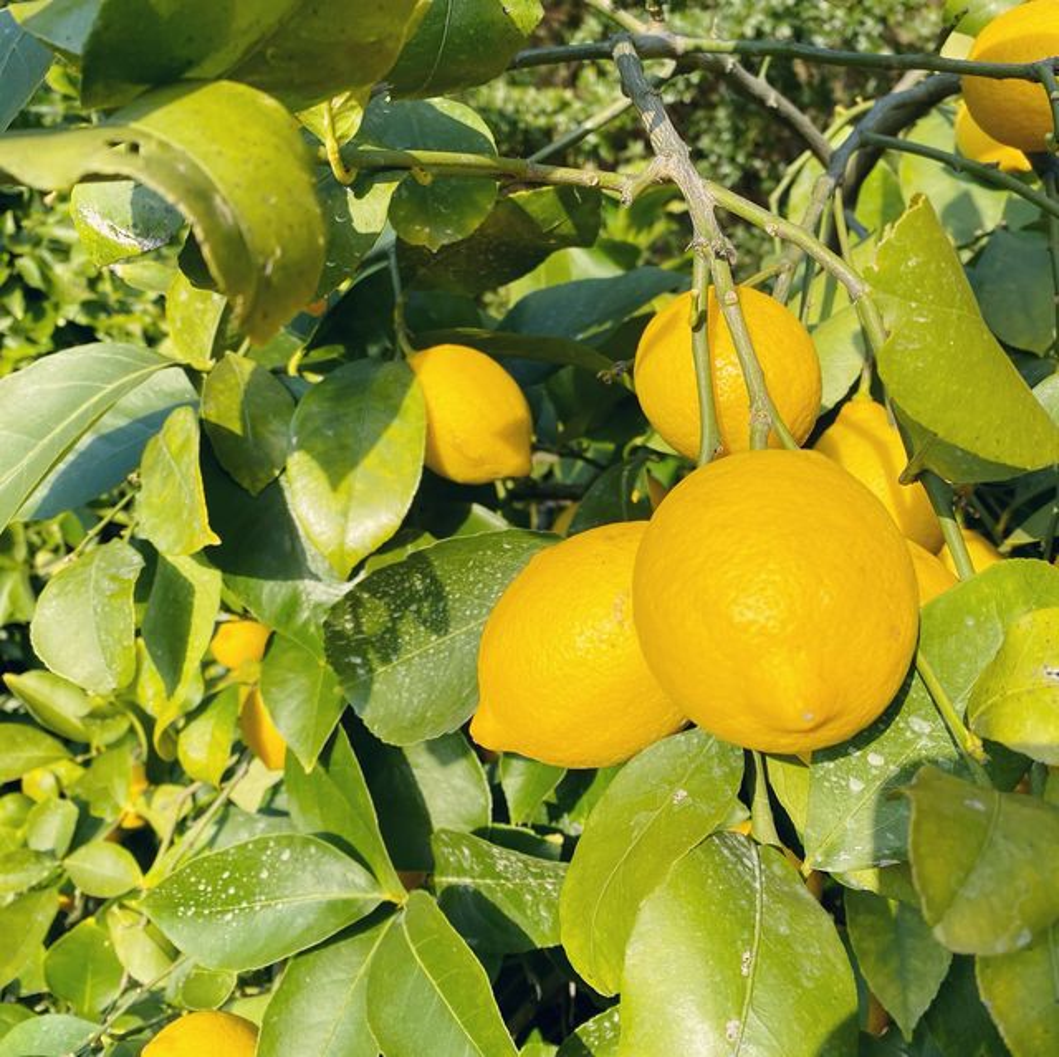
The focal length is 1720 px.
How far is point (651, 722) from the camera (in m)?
0.46
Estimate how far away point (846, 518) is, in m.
0.41
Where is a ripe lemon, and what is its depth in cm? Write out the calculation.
Position in the image: (775, 601)
Opposite edges: (725, 459), (831, 743)
Apparent size = √((831 − 725)² + (743 − 459)²) = 303 px
Physical size ≈ 7.1 cm
Depth = focal length × physical size / apparent size = 1720 × 7.1 / 303 = 40.3 cm
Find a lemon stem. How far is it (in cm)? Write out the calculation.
Position in the image: (953, 722)
Opposite edges: (917, 650), (990, 786)
Apparent size = √((990 − 917)² + (786 − 650)²) = 154 px
Physical size ≈ 3.8 cm
Depth = focal length × physical size / apparent size = 1720 × 3.8 / 154 = 42.4 cm
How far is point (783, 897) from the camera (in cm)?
43.5
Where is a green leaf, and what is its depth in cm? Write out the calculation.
Position in the image: (641, 846)
Opposite edges: (571, 961), (707, 736)
Apparent size = √((707 − 571)² + (961 − 736)²) = 263 px
Physical size ≈ 7.0 cm
Depth = focal length × physical size / apparent size = 1720 × 7.0 / 263 = 45.8 cm
